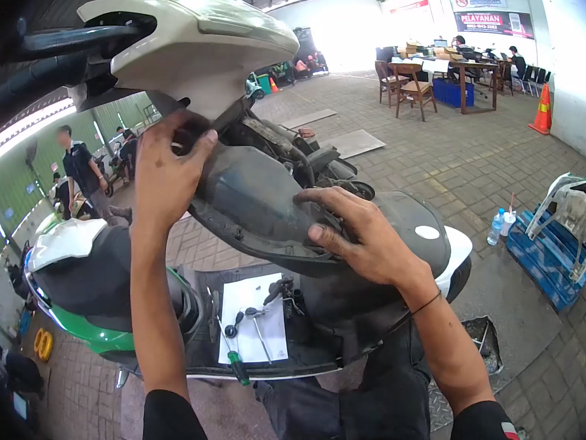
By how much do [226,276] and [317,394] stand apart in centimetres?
51.1

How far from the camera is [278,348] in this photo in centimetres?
53.3

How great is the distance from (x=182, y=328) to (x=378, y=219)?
0.677 meters

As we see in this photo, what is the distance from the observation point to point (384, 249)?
9.02 inches

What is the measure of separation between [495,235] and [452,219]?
305 mm

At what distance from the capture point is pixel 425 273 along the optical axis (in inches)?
9.16

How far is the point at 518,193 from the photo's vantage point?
41.34 inches

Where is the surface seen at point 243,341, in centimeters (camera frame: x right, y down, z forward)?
(-14.4, 33.7, 56.8)

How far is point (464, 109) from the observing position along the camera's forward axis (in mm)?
2247

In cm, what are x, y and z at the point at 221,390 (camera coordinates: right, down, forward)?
(-35.6, 80.0, 82.6)

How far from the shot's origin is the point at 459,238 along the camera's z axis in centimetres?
54.5

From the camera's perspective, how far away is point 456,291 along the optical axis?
0.640 metres

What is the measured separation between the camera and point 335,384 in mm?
715

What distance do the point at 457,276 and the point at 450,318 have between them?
1.688 feet

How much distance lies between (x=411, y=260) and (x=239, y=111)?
0.299 meters

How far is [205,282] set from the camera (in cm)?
78.7

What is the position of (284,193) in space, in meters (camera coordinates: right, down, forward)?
(-0.010, -0.032, 0.277)
